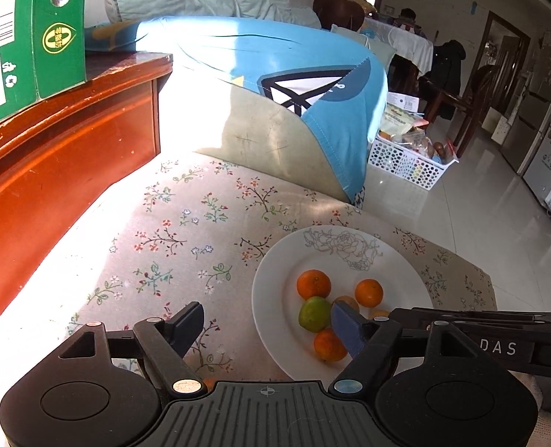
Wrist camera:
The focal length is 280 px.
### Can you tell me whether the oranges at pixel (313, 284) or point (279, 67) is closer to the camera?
The oranges at pixel (313, 284).

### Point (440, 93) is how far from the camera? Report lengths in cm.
148cm.

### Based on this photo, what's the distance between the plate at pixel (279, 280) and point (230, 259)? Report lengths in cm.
6cm.

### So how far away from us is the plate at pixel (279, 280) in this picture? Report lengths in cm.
27cm.

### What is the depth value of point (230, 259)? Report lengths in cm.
29cm.

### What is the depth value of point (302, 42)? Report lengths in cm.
27cm.

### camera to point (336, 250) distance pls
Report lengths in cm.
31cm.

